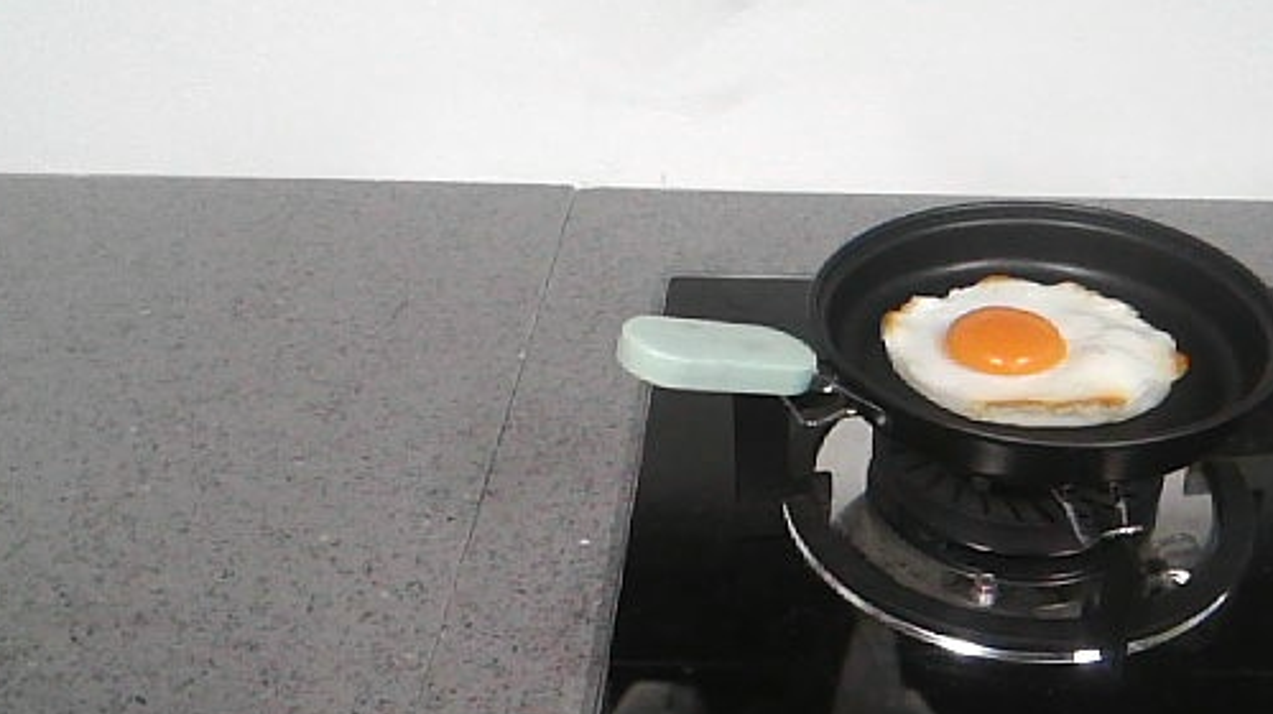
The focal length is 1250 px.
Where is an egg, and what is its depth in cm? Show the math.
Position in the image: (1006, 350)
Endpoints: (882, 339), (1187, 365)
Span in the image = √((1187 − 882)² + (365 − 339)²) = 306 px
Real span ≈ 10.7 cm
Distance = focal length × real span ÷ span in the image = 1250 × 10.7 ÷ 306 = 43.7 cm
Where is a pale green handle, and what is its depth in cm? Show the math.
Position in the image: (677, 353)
Endpoints: (618, 349), (814, 363)
Span in the image = √((814 − 618)² + (363 − 349)²) = 196 px
Real span ≈ 6.1 cm
Distance = focal length × real span ÷ span in the image = 1250 × 6.1 ÷ 196 = 38.9 cm
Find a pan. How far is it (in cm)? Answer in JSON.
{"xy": [1187, 286], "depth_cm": 46.5}
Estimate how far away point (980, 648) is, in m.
0.423
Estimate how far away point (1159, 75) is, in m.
0.646
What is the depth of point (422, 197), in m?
0.678
